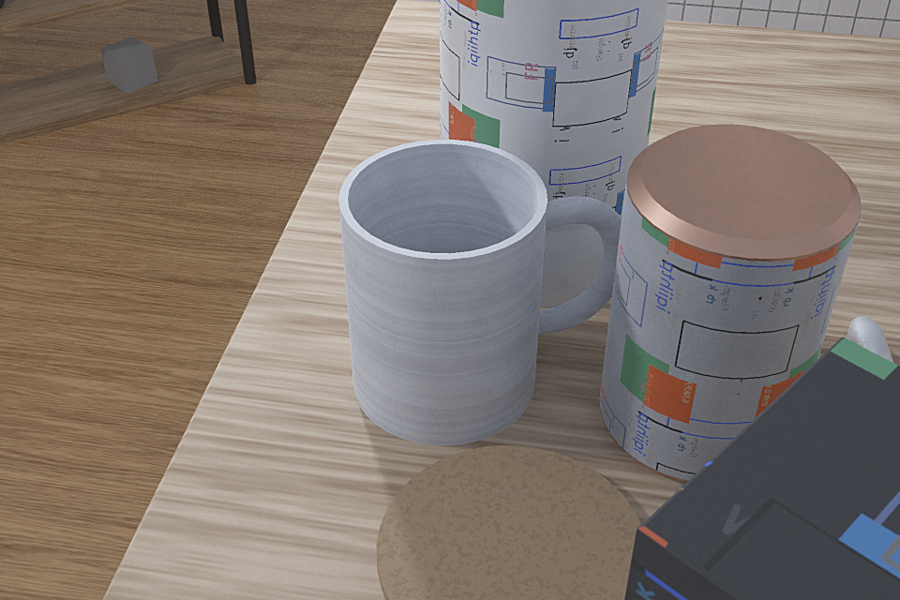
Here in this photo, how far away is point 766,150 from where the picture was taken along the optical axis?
1.206ft

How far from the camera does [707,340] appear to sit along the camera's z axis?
35.3 cm

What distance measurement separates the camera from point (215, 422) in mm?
424

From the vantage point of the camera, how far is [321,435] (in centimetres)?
41.9

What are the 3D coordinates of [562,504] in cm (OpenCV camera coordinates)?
(3.9, 7.2, 38.8)

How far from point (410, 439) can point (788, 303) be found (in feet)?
0.490

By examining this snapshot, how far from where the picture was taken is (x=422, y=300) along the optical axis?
0.370 metres

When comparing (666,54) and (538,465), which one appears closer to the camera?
(538,465)

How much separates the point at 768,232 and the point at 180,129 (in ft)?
5.134

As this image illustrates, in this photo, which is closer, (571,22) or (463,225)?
(571,22)

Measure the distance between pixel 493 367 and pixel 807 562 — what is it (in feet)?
0.743

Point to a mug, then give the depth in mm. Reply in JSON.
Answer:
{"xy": [458, 308], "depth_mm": 372}

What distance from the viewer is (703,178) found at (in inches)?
13.97

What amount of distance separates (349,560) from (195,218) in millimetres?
1283

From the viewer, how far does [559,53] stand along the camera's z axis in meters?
0.398

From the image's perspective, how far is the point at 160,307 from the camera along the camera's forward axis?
1.447 m

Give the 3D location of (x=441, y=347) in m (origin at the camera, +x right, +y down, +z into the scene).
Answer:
(-0.003, 0.016, 0.383)

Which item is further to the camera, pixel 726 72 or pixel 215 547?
pixel 726 72
